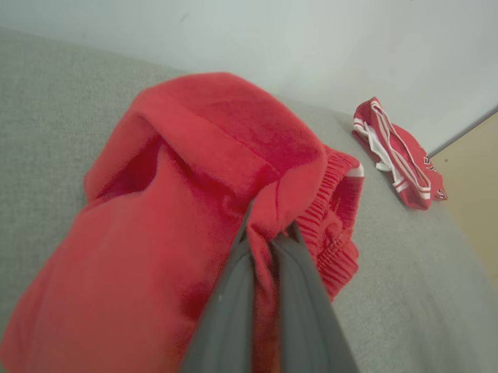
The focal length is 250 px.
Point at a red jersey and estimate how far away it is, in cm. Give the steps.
Position in the image: (398, 155)
Opposite edges: (359, 106), (432, 200)
Size in the image = sqrt((432 - 359)**2 + (200 - 106)**2) = 119 px
True size ~ 18.4 cm
Depth = focal length * true size / size in the image = 250 * 18.4 / 119 = 38.7 cm
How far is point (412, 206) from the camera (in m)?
0.350
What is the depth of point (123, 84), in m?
0.210
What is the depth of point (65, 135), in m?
0.153
